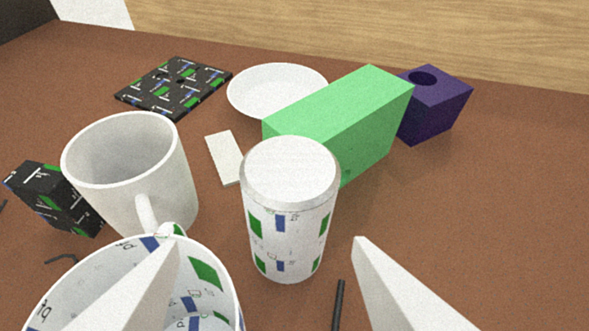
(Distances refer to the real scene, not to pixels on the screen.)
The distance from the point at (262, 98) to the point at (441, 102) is 9 inches.
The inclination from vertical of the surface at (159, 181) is 0 degrees.
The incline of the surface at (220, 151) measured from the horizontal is 0 degrees.
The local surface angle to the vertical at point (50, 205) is 0 degrees.
